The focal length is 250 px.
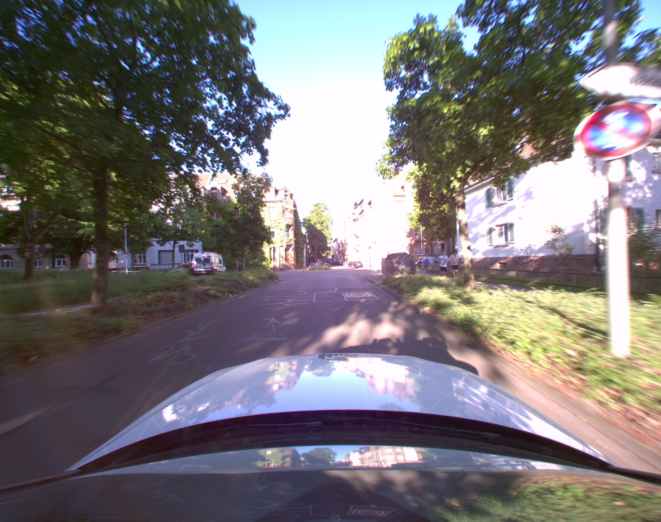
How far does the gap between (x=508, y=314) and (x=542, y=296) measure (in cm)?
122

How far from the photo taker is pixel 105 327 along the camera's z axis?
529cm

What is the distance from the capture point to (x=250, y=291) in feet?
42.9

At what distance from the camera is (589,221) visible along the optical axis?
11.9 metres

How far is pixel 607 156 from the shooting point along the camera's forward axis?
273 cm

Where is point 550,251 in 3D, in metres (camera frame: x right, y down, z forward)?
(11.77, -0.43, 13.53)

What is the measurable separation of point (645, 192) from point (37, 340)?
73.2 feet

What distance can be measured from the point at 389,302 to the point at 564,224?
36.9 feet

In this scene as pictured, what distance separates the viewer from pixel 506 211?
1639 centimetres

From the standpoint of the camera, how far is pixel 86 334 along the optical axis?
16.0 ft

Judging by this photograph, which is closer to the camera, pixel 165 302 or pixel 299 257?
pixel 165 302

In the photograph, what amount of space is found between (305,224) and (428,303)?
66207 millimetres

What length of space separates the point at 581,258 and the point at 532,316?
12.2 metres

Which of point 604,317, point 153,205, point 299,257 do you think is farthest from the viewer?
point 299,257

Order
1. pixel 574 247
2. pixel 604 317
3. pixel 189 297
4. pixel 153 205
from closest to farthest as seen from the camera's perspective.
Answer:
pixel 604 317 → pixel 153 205 → pixel 189 297 → pixel 574 247

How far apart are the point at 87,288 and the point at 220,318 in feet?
24.3

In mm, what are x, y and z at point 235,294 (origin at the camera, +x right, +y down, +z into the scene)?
(-4641, 1620, 11481)

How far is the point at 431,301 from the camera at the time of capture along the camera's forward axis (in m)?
6.90

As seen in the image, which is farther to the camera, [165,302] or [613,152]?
[165,302]

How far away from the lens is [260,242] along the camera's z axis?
695 inches

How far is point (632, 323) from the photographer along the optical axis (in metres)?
3.22

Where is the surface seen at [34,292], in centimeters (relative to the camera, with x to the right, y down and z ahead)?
(-1058, 115, 871)

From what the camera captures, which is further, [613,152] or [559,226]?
[559,226]
